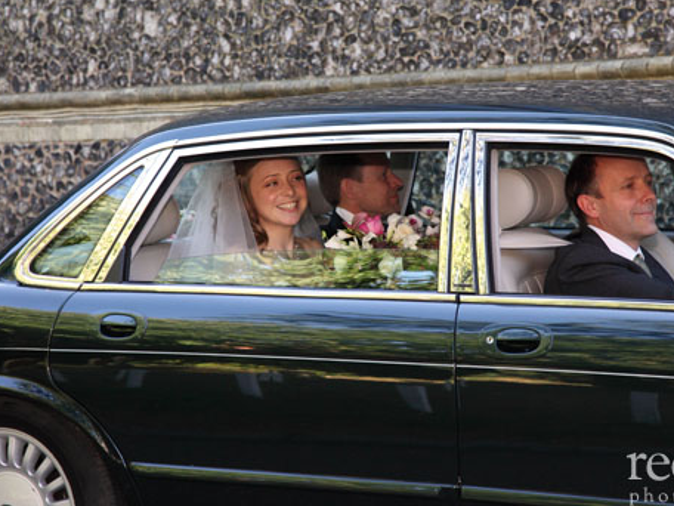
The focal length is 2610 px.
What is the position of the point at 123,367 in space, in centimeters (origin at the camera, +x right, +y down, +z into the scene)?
(-61, 33, 750)

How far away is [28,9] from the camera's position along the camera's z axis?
3149 cm

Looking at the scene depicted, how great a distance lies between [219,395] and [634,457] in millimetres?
1397

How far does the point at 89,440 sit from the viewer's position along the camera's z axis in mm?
7696

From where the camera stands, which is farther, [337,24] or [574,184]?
[337,24]

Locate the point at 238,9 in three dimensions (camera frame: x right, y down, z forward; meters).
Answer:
(-1.07, -2.64, 28.43)

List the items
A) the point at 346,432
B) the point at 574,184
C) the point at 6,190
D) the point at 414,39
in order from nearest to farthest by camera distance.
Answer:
the point at 346,432 → the point at 574,184 → the point at 414,39 → the point at 6,190

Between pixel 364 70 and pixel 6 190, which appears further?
pixel 6 190

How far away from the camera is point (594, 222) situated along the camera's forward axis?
325 inches

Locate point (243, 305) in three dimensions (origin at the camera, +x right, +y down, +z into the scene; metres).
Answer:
(-0.27, 0.15, 7.40)

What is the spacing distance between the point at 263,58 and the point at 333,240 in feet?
65.0

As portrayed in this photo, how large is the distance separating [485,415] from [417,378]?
0.79ft

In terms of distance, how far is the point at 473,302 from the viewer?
6.88 meters

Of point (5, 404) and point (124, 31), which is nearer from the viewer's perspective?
point (5, 404)

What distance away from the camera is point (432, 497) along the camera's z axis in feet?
22.3

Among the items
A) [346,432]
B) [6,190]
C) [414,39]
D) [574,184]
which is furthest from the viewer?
[6,190]

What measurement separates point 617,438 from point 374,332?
87 cm

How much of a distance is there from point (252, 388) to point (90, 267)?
91 centimetres

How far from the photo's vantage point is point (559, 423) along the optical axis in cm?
651

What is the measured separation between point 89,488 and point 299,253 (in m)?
0.95

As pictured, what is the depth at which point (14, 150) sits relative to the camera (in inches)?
1261

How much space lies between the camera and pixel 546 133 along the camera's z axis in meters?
6.96

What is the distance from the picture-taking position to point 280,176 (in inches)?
349
